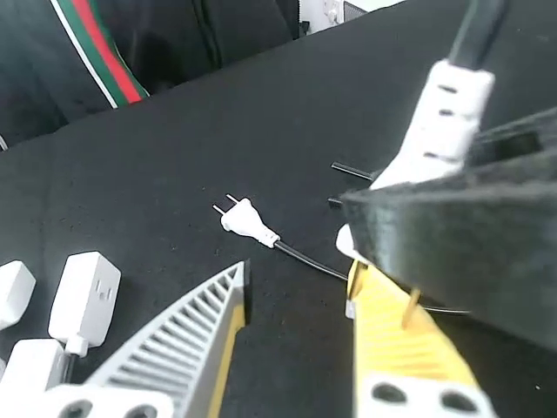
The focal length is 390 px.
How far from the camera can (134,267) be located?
259 millimetres

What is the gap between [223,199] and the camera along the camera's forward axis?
288mm

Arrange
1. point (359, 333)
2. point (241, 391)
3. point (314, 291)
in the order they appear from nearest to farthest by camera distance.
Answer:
point (359, 333) < point (241, 391) < point (314, 291)

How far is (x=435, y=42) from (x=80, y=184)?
35.0 centimetres

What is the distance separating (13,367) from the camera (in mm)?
197

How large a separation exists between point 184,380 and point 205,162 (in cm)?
25.5

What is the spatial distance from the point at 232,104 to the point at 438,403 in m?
0.336

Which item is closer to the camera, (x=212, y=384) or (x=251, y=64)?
(x=212, y=384)

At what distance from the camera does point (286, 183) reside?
0.287 metres

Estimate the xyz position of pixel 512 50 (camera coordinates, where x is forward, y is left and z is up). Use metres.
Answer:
(0.349, -0.214, 0.135)

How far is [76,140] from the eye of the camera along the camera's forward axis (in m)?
0.383

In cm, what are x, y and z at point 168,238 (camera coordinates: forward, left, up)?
(27.2, 6.9, -2.4)

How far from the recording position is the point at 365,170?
0.924 feet

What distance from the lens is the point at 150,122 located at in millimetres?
381

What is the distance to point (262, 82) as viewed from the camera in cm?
39.4

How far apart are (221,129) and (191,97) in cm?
7.1

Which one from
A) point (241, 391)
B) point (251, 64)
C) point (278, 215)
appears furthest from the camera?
point (251, 64)

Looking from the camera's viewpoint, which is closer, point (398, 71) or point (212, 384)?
point (212, 384)

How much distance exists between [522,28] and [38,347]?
0.460 m

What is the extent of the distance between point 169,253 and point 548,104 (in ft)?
0.964

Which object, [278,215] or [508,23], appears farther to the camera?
[508,23]

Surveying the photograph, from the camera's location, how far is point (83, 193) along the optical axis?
0.323 metres

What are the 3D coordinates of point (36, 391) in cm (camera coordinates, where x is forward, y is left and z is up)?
(18.8, 11.0, -8.9)
